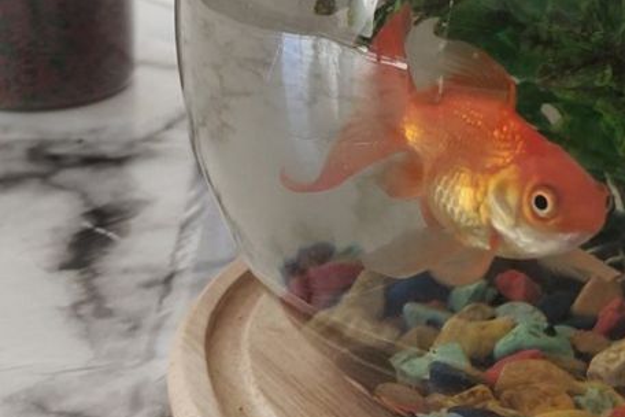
Estimate the actual length of the yellow pebble at (x=535, y=376).
Answer: I'd put the yellow pebble at (x=535, y=376) at 0.019m.
Tell me how far into the scene the goldfish sits, measured from the camera.
Answer: Maybe 0.542m.
